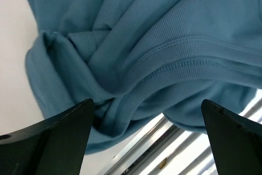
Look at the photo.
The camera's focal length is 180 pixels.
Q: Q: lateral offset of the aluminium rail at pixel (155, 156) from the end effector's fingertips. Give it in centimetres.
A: Right: 0.7 centimeters
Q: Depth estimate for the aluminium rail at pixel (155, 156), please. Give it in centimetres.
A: About 23.8 centimeters
